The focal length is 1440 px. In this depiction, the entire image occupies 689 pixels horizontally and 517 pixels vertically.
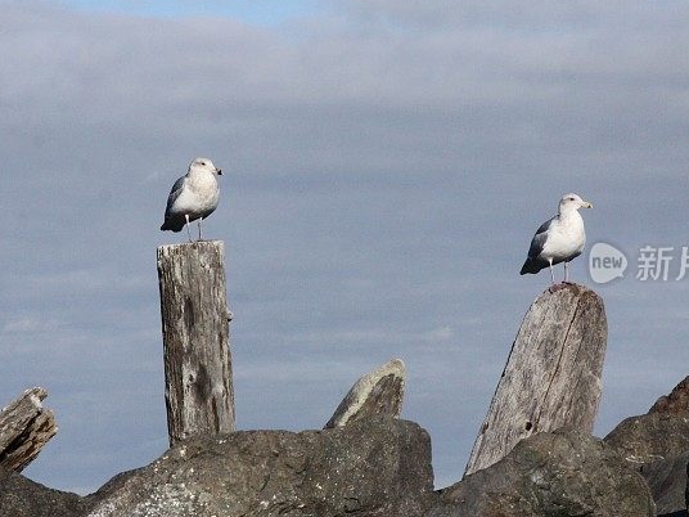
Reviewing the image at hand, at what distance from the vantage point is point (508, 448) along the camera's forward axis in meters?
14.9

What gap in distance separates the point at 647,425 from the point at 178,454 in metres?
5.71

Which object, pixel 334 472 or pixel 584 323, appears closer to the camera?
pixel 334 472

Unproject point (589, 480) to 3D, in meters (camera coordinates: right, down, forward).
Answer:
(1.92, 1.74, 11.26)

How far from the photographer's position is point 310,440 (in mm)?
11632

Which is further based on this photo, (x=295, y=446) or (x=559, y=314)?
(x=559, y=314)

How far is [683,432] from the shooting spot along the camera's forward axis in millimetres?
14763

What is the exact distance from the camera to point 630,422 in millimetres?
14995

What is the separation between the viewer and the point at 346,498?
11.6 m

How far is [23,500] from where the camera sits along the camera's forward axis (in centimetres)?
1351

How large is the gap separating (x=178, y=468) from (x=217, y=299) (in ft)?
14.1

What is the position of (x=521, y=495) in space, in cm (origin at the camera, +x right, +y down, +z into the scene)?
(137, 184, 1114)

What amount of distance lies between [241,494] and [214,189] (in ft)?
27.2

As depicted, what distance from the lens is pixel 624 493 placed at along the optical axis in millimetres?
11307

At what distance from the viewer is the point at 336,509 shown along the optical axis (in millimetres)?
11519

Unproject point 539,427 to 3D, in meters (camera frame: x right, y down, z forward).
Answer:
(2.01, 1.74, 14.83)

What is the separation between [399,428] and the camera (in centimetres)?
1210

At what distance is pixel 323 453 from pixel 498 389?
4012 mm

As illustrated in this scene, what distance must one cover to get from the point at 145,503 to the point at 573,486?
10.9ft

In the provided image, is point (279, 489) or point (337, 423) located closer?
point (279, 489)

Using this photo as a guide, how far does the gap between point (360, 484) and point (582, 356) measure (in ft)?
13.6
